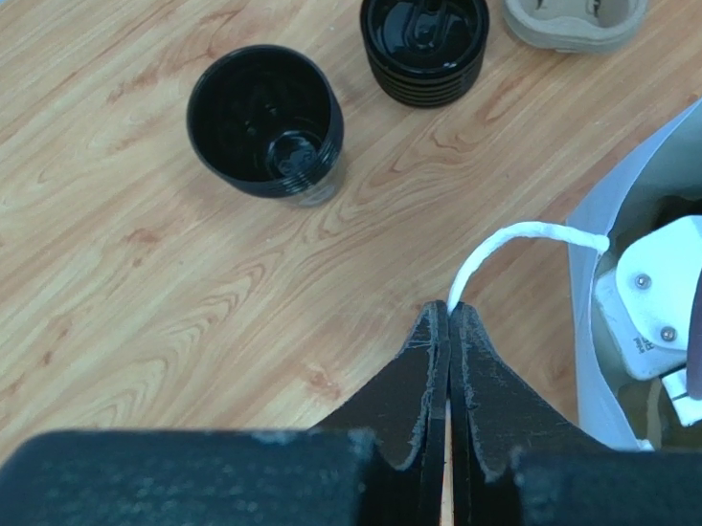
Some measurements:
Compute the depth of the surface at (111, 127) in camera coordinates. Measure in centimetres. approx. 53.3 centimetres
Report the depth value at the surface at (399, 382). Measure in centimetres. approx. 9.4 centimetres
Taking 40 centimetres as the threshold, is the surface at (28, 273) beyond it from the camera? yes
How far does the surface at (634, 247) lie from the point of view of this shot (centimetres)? approx. 20.8 centimetres
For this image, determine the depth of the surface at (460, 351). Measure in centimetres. approx. 10.7 centimetres
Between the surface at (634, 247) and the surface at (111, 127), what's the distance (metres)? approx. 0.448 metres
